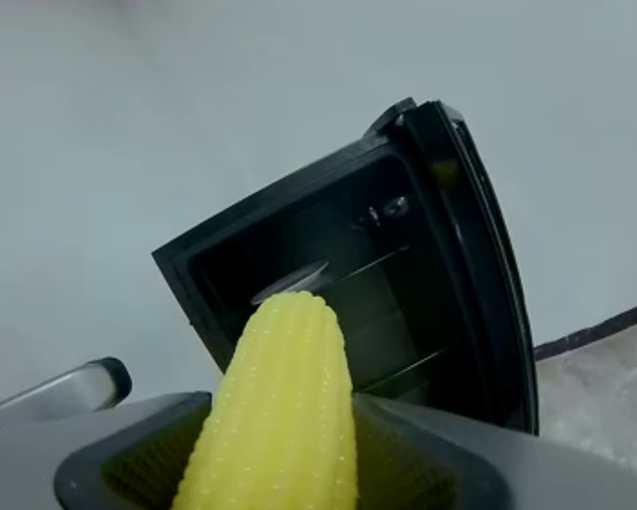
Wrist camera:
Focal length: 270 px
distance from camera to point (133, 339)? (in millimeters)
~595 millimeters
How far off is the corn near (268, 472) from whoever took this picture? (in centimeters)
~7.9 centimeters
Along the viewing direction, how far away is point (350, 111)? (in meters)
~0.913 meters
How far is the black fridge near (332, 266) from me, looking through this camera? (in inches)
~22.5 inches
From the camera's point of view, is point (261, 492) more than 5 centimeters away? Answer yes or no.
Yes
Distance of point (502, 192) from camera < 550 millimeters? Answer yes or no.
No
